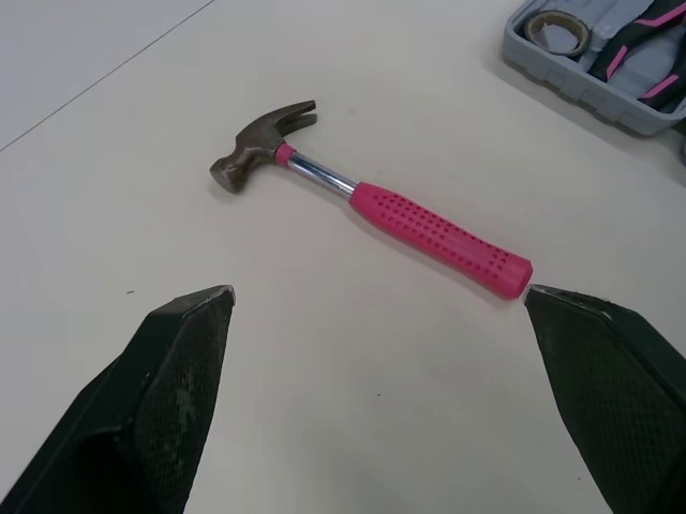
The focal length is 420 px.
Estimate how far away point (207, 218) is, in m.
0.235
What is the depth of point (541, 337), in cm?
9.4
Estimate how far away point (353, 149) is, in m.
0.251
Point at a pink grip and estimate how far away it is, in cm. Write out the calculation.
Position in the image: (491, 267)
Endpoints: (431, 256), (449, 221)
Span in pixels = √((449 - 431)² + (256 - 221)²) = 39 px
Real span ≈ 2.1 cm
Distance = focal length × real span / span in pixels = 420 × 2.1 / 39 = 22.6 cm
